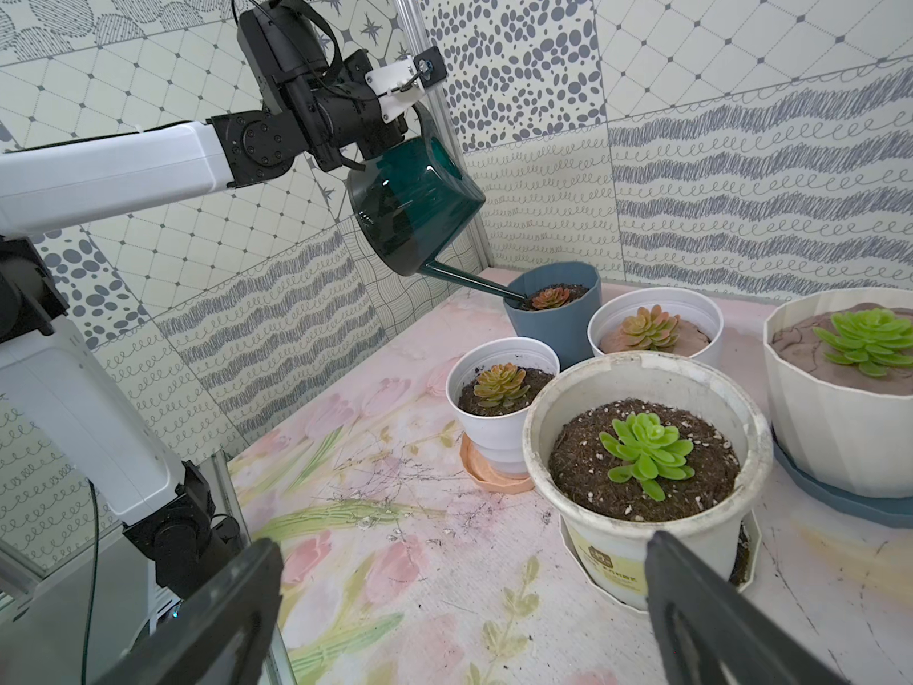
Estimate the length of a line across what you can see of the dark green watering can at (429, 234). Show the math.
Physical span ~ 16.7 cm
Edge pixels: (386, 265), (485, 197)
Apparent span = sqrt((485 - 386)**2 + (265 - 197)**2) = 120 px
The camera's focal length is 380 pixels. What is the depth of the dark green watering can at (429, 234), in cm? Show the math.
Depth = focal length * physical span / apparent span = 380 * 16.7 / 120 = 52.9 cm
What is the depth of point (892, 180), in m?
0.428
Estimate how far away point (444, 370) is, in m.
0.700
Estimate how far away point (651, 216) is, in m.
0.651
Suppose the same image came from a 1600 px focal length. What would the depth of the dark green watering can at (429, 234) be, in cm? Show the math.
Depth = focal length * physical span / apparent span = 1600 * 16.7 / 120 = 222.7 cm
